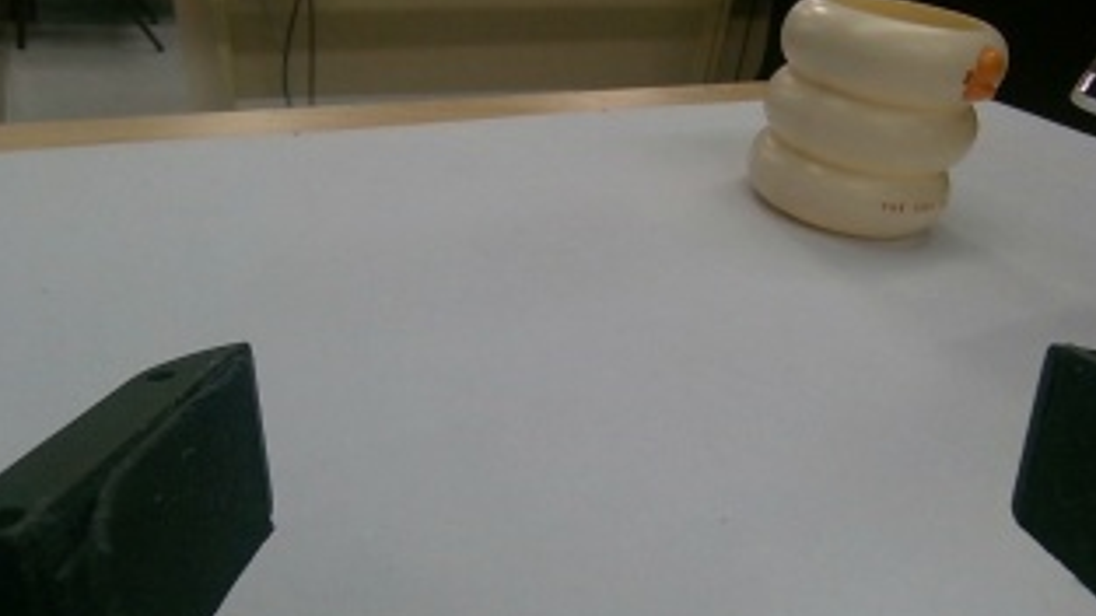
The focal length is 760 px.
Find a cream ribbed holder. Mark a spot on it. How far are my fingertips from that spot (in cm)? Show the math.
Where the fingertips would meet: at (628, 371), depth ≈ 11.2 cm
Cream ribbed holder: at (898, 61), depth ≈ 32.8 cm
Forward = object depth − fingertip depth = 32.8 − 11.2 = 21.6 cm
Right of the fingertips ≈ 13.6 cm
Down from the fingertips ≈ -13.1 cm
Straight-line distance = √(forward² + right² + down²) = √(21.6² + 13.6² + (-13.1)²) = 28.7 cm
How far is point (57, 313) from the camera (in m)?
0.247
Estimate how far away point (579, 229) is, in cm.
35.0
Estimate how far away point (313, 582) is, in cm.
17.7
